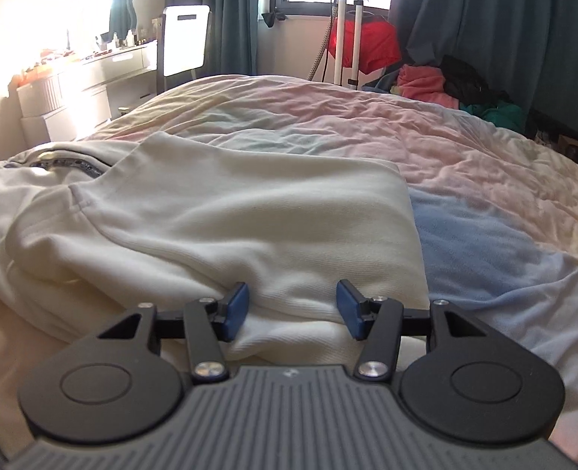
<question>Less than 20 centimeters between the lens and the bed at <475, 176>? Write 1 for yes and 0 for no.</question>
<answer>0</answer>
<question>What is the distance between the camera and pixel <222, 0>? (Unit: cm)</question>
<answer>127.8 centimeters</answer>
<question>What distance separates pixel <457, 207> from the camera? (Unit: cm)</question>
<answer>27.9 centimeters</answer>
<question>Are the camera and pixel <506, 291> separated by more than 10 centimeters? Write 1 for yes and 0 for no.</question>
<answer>1</answer>
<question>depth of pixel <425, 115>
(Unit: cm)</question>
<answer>46.7 centimeters</answer>
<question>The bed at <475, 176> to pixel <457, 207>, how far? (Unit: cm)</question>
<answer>10.8 centimeters</answer>
